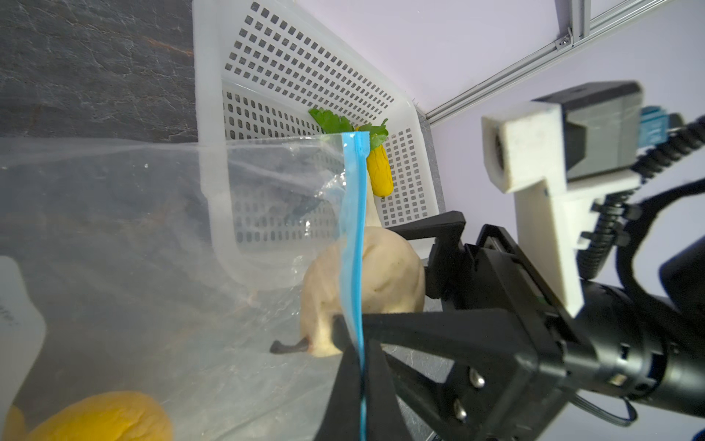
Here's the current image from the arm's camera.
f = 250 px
depth reading for the spot at pixel (65, 362): 167 millimeters
the spot at pixel (201, 393) range from camera: 217 millimeters
depth of the spot at pixel (83, 180): 192 millimeters
proximity winner the spot at pixel (182, 356) vs the spot at pixel (547, 366): The spot at pixel (547, 366)
range to the spot at pixel (212, 343): 231 millimeters
